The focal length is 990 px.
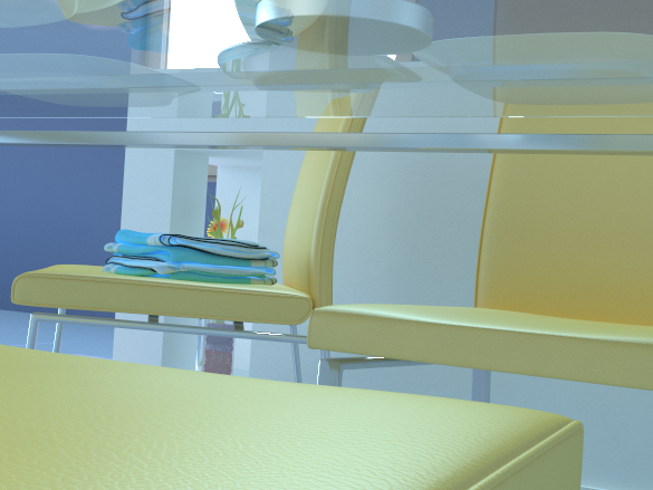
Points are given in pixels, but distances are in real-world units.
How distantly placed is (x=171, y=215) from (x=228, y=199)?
37 cm

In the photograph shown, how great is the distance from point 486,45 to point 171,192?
1.47m

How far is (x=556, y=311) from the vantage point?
1.21 m

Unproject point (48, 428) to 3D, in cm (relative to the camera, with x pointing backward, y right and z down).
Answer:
(-29, -8, 5)

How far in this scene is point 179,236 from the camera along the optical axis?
135 centimetres

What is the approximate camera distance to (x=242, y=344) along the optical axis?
2.40 metres

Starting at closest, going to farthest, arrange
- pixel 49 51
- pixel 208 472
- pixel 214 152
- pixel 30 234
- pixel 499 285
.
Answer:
pixel 208 472 → pixel 49 51 → pixel 499 285 → pixel 214 152 → pixel 30 234

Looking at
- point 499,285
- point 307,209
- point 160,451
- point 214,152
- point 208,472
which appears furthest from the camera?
point 214,152

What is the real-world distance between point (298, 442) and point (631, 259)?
977 millimetres

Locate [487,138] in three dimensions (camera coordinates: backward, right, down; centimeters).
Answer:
(-94, 15, -10)

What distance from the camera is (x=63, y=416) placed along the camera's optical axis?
30 centimetres

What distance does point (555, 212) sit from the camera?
1223 mm

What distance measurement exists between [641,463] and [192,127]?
1.09 meters

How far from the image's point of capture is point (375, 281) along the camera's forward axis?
185 cm

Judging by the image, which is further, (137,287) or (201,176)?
(201,176)

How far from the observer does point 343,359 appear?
953 millimetres

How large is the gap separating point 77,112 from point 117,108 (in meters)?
0.08

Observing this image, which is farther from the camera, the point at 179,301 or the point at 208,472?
the point at 179,301

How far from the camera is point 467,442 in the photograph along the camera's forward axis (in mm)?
284

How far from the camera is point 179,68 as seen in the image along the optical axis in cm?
84

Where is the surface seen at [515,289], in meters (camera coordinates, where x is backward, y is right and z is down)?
(-1.23, 0.24, 0.06)

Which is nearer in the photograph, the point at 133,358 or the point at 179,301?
the point at 179,301

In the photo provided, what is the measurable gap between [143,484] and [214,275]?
1.17 metres
